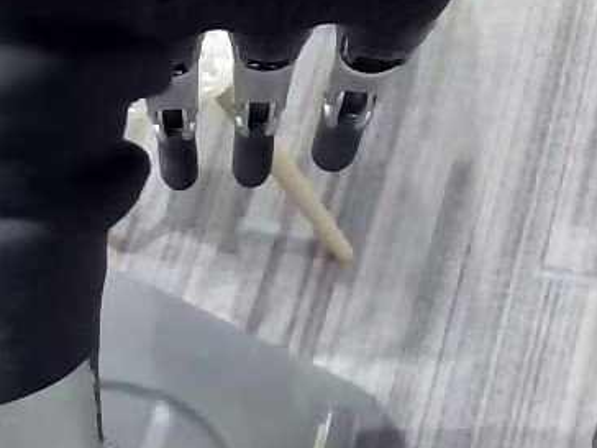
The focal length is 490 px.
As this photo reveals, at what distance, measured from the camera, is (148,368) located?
0.240 metres

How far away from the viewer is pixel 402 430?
1.842 ft

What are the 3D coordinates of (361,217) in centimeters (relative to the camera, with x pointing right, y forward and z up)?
(7.8, 68.5, 0.7)

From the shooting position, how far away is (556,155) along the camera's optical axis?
0.634 metres

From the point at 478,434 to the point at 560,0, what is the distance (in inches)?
20.61

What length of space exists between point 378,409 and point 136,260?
0.449 metres

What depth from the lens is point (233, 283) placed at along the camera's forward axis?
28.13 inches

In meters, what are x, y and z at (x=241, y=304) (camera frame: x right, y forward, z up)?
(-0.079, 0.696, -0.112)

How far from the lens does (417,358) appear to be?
0.588 m

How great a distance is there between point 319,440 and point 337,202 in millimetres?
337

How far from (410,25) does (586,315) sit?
54.7 cm

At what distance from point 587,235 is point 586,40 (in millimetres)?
239

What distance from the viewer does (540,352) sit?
1.818 feet

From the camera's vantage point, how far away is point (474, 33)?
2.418ft

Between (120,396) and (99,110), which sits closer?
(99,110)

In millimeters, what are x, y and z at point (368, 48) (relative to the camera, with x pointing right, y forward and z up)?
(13, 115, 36)

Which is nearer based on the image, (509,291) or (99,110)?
(99,110)

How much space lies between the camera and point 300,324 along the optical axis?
0.652m

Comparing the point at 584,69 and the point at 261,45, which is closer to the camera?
the point at 261,45

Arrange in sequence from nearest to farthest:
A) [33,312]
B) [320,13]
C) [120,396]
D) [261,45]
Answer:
1. [33,312]
2. [320,13]
3. [261,45]
4. [120,396]

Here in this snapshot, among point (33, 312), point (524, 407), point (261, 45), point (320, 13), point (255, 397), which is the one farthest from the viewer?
point (524, 407)

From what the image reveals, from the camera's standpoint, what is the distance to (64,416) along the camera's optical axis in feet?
0.178

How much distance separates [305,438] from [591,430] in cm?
27.4
